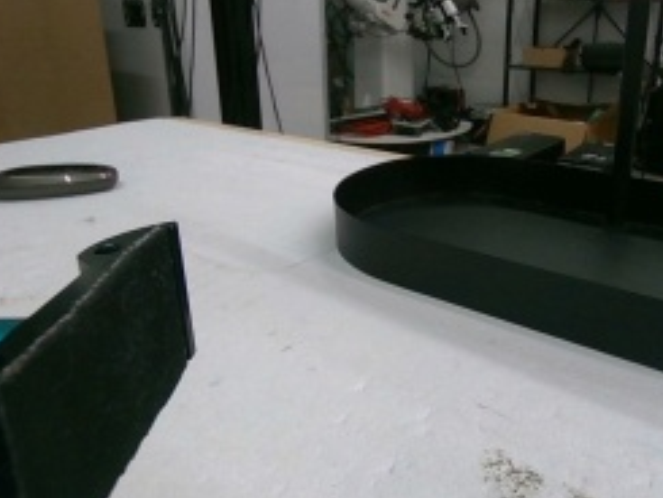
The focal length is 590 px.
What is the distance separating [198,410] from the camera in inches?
8.51

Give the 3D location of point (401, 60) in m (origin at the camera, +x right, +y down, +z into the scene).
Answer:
(0.422, -1.118, 3.424)

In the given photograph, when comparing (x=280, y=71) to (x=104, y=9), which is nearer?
(x=104, y=9)

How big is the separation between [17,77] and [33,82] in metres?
0.050

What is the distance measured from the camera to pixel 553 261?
31.1 centimetres

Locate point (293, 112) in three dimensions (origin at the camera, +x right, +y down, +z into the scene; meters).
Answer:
(-0.180, -0.682, 2.944)

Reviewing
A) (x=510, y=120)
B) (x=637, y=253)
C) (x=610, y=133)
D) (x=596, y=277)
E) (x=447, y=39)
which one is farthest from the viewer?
(x=447, y=39)

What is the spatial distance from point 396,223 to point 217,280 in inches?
4.77

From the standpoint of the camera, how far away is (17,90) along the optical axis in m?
1.988

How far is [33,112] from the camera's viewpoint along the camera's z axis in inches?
80.25

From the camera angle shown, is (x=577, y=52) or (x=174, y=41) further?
(x=577, y=52)

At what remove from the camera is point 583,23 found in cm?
307.8

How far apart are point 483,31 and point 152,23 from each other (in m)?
1.964

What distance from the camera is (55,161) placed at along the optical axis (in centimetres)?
58.0

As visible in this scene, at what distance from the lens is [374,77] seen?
135.28 inches

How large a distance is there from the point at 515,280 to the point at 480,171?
17.5 centimetres

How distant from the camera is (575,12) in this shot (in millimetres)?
3084

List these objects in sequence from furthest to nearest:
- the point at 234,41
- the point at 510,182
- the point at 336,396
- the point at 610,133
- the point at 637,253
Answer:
1. the point at 610,133
2. the point at 234,41
3. the point at 510,182
4. the point at 637,253
5. the point at 336,396

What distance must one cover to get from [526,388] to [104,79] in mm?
2257

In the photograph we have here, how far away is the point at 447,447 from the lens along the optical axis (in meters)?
0.188

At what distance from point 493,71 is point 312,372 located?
11.735ft

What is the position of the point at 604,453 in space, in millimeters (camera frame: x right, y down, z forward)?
(86, 65, 179)

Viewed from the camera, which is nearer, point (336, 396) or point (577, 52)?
point (336, 396)
